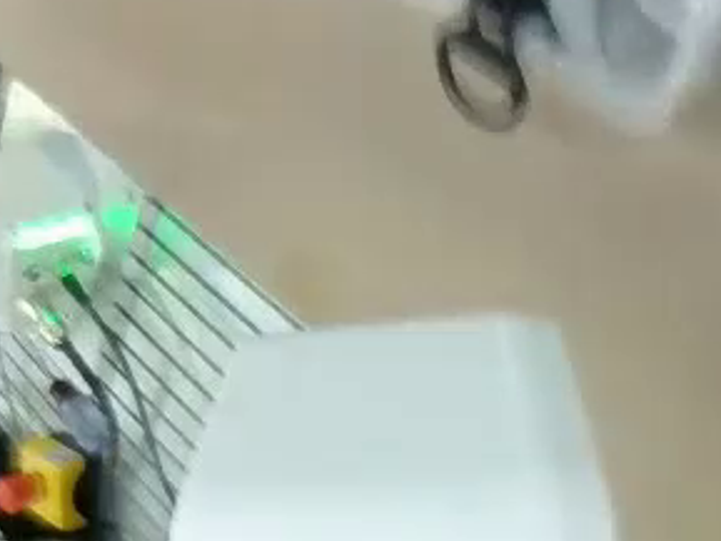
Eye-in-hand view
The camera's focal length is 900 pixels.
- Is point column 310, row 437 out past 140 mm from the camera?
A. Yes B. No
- B
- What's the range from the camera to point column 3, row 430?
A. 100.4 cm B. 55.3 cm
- A
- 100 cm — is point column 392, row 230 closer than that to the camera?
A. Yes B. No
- A
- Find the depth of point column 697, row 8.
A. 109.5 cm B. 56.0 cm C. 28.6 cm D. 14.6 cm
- C
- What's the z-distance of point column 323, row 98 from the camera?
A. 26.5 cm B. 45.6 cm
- B
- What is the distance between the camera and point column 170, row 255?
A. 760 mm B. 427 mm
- A
